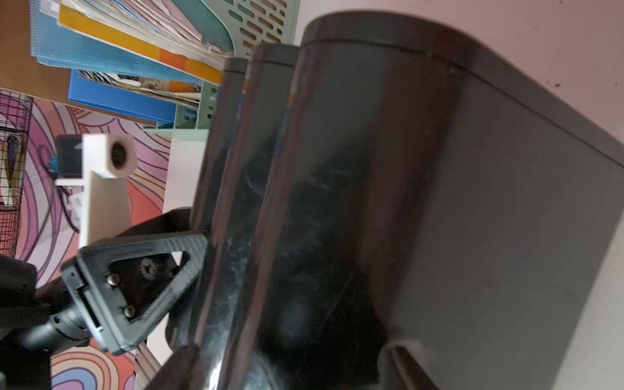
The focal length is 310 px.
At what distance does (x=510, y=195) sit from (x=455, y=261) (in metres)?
0.036

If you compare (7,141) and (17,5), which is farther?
(7,141)

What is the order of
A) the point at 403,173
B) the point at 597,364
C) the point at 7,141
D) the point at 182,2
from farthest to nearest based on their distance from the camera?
the point at 7,141, the point at 182,2, the point at 597,364, the point at 403,173

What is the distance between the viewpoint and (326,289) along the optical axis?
95 millimetres

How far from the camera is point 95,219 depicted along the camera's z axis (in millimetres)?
229

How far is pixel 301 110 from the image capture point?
0.100 meters

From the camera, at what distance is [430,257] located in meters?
0.102

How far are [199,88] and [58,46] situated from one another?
177 mm

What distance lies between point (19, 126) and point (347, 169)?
2.291 feet

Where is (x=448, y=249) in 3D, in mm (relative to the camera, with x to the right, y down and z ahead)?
(45, 17, 106)

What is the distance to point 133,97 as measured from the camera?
0.461 m

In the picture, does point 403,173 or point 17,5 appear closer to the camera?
point 403,173

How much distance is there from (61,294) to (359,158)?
270 mm

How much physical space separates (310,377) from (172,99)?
0.455m

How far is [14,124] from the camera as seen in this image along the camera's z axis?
0.529 meters

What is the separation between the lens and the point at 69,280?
0.673 feet

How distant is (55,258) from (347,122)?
789 millimetres

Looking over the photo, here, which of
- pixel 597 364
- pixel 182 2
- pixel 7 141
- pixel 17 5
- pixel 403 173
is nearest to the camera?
pixel 403 173

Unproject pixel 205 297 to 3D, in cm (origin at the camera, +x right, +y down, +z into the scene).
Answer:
(-6.7, 5.9, 19.0)

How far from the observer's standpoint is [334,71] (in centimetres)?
9.3

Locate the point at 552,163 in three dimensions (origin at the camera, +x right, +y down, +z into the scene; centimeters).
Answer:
(10.2, -1.3, 13.6)

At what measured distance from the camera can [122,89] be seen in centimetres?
42.4

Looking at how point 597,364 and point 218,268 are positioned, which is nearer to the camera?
point 218,268
